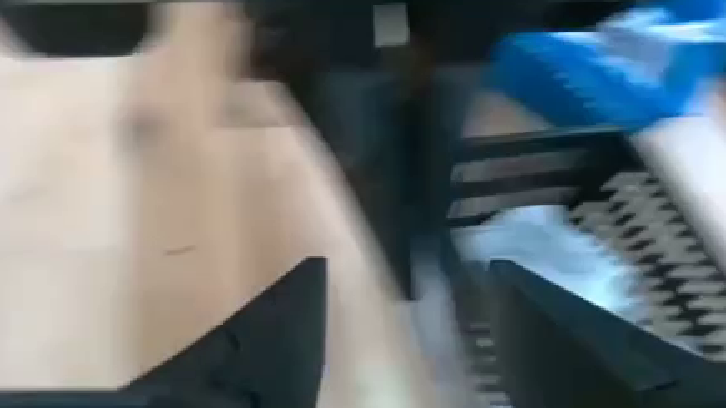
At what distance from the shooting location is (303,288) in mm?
90

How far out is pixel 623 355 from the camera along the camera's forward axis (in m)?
0.067

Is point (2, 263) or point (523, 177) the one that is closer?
point (2, 263)

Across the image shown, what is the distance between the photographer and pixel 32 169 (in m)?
0.224

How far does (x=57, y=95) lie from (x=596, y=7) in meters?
0.230

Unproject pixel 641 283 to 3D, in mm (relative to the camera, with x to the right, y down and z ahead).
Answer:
(123, 35, 239)

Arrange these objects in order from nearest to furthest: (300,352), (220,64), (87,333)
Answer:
(300,352), (87,333), (220,64)

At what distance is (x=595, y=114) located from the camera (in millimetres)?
288

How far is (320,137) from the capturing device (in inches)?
4.79

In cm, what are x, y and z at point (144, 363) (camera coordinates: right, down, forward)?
(-7.8, 5.6, 19.2)

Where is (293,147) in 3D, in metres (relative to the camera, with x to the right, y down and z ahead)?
(-0.034, -0.028, 0.263)

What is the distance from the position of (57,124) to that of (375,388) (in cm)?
18.0

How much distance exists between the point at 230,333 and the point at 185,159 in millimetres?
187

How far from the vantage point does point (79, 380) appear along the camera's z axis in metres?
0.184

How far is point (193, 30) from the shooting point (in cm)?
29.3

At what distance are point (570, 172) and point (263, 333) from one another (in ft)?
0.700

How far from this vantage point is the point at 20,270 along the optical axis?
0.200 meters

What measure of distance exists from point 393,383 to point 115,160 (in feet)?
0.496

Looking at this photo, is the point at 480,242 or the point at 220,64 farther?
the point at 220,64

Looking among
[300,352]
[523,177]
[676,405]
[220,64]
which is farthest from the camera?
[220,64]

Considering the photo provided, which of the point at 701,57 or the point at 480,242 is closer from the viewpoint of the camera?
the point at 480,242

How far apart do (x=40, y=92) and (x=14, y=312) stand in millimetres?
109

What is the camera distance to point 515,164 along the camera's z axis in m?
0.235
